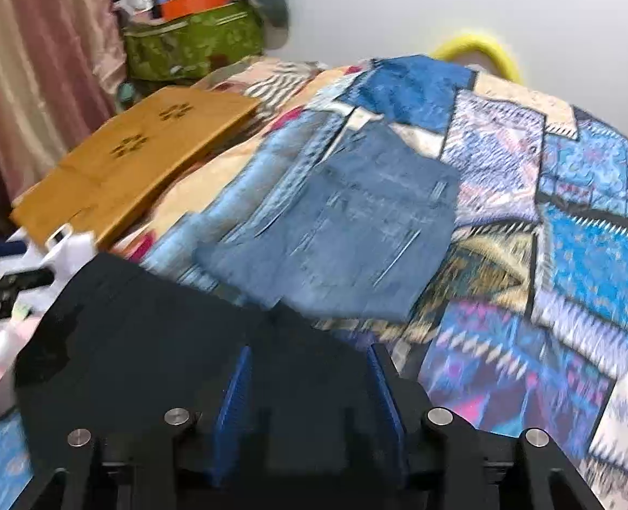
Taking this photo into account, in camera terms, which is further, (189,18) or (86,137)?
(86,137)

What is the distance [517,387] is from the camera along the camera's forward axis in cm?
19.8

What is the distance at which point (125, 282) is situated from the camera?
299 millimetres

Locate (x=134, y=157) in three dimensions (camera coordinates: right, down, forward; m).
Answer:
(-0.333, -0.186, 0.543)

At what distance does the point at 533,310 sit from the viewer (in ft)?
0.751

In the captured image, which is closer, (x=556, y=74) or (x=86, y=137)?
(x=556, y=74)

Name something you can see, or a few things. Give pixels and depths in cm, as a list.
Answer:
- jeans [347,239]: 38.0 cm

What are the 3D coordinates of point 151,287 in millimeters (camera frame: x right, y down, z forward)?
(-157, 30, 296)

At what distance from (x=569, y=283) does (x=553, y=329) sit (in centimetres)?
5.8

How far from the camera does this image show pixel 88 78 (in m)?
1.119

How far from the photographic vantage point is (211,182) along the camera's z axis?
444 millimetres

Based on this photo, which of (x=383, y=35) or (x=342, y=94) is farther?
(x=383, y=35)

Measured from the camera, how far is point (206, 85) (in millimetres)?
818

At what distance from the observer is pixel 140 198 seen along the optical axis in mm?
476

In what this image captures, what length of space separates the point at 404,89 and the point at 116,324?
55.3 cm

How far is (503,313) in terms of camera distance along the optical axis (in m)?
0.231

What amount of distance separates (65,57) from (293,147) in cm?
139.0

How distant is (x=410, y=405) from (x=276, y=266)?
0.289 metres
